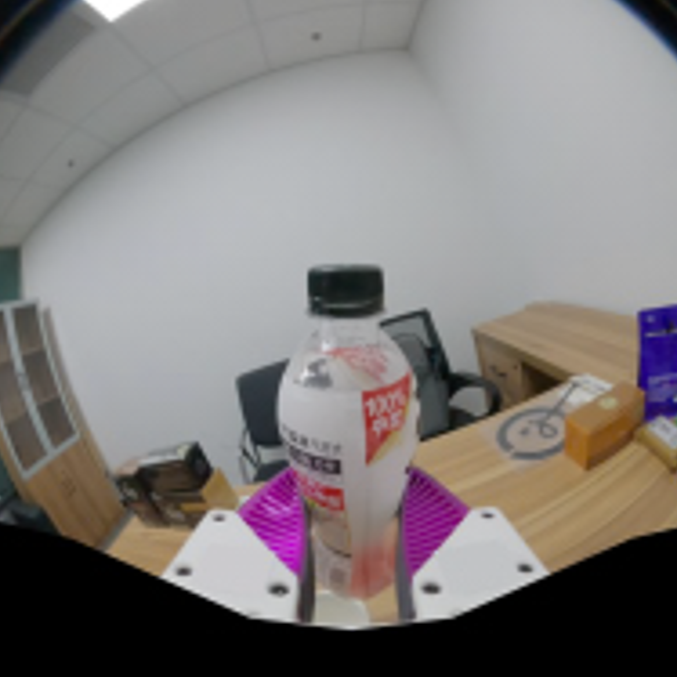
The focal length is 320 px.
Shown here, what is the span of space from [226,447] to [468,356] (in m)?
1.554

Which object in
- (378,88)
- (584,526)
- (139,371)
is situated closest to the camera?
(584,526)

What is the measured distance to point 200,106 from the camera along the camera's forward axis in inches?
59.01

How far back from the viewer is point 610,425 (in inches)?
12.29

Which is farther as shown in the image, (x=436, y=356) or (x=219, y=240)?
(x=219, y=240)

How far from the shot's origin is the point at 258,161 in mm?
1564

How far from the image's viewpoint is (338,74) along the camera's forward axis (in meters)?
1.468

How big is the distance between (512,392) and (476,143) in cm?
133.6

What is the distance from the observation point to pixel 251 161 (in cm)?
156.4

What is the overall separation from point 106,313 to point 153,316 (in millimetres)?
438

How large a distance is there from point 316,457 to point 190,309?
1819 mm

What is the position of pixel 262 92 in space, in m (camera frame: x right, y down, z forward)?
(-0.499, -1.552, 1.491)

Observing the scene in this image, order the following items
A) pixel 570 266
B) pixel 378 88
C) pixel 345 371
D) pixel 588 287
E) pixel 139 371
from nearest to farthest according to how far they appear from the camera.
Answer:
1. pixel 345 371
2. pixel 588 287
3. pixel 570 266
4. pixel 378 88
5. pixel 139 371

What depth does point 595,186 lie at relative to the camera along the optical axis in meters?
0.713

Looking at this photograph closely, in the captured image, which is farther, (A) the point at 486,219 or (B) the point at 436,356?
(A) the point at 486,219

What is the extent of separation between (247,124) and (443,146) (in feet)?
3.842

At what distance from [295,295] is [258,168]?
2.533ft

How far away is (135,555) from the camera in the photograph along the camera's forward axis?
41.6 cm

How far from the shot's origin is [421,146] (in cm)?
153.7

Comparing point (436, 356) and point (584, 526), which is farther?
point (436, 356)

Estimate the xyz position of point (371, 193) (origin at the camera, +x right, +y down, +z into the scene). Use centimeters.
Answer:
(17.0, -78.6, 158.7)

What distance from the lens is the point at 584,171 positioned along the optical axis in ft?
2.406

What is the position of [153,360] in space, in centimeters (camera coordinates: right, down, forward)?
(-115.7, 13.1, 173.6)
